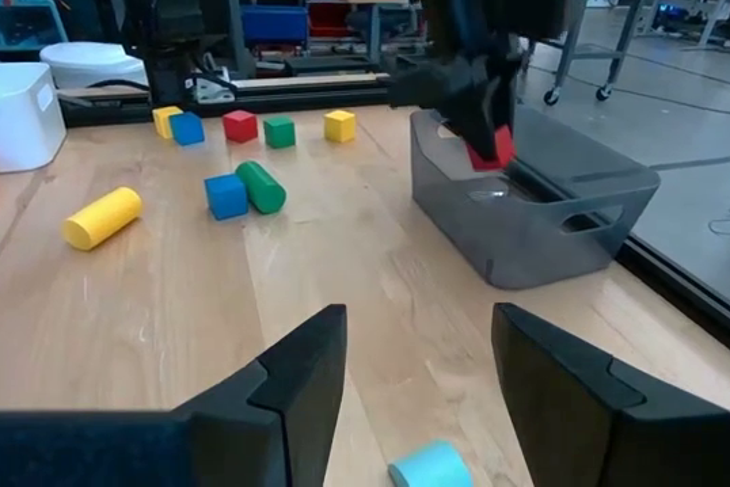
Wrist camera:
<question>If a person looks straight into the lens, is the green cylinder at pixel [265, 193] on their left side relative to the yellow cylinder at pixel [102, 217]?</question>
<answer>yes</answer>
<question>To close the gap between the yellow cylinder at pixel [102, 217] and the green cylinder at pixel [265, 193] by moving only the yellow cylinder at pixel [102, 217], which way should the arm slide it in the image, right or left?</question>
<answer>right</answer>
